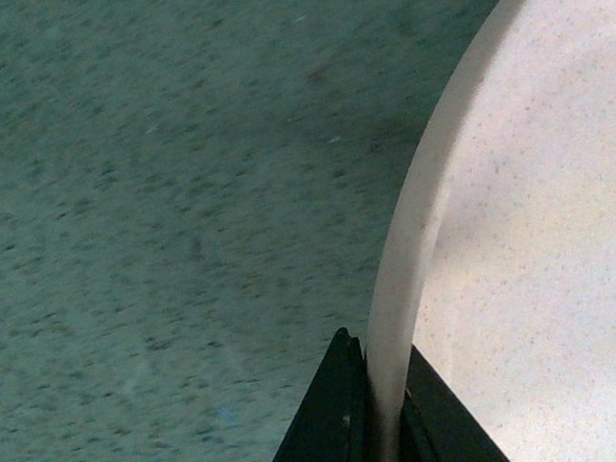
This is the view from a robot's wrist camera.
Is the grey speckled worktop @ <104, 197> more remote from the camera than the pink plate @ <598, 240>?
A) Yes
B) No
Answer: A
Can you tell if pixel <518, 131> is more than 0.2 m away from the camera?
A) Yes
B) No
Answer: B
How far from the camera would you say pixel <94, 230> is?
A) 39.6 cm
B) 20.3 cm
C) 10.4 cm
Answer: B
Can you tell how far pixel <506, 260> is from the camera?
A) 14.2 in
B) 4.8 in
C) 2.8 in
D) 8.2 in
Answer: B
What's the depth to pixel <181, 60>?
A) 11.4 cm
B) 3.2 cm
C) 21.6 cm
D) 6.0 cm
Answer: C
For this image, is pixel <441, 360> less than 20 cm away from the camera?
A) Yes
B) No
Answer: A
